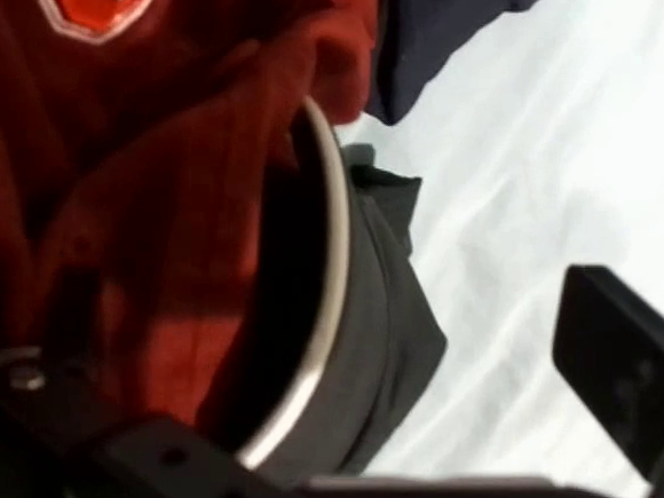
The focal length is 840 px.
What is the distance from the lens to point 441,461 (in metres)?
0.474

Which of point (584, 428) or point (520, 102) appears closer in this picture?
point (520, 102)

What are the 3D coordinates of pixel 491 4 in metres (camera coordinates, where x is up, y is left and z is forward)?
(0.077, -0.049, 0.275)

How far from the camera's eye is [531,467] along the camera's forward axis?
0.519 metres

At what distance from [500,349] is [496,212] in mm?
84

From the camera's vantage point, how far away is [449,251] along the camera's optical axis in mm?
400

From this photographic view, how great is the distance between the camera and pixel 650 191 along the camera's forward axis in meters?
0.458

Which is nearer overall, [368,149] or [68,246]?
[68,246]

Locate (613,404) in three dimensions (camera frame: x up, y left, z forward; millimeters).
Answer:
(-26, -46, 154)

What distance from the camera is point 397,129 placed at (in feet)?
1.150

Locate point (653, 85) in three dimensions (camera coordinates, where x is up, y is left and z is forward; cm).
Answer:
(7.7, -14.6, 42.2)

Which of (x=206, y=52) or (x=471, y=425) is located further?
(x=471, y=425)

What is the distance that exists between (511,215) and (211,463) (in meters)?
0.336

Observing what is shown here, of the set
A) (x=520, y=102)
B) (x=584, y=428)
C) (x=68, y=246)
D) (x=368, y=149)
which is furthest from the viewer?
(x=584, y=428)

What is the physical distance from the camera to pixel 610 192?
441mm

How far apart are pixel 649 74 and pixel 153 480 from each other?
0.383 metres

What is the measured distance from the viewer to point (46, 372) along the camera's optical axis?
11.3 centimetres

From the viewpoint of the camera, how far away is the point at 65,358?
0.396ft

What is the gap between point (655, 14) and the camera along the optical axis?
0.402m

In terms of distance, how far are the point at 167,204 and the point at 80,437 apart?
0.189ft

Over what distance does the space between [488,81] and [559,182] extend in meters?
0.076

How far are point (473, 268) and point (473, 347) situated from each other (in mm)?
49

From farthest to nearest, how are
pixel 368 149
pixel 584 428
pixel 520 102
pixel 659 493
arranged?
pixel 584 428 → pixel 520 102 → pixel 368 149 → pixel 659 493
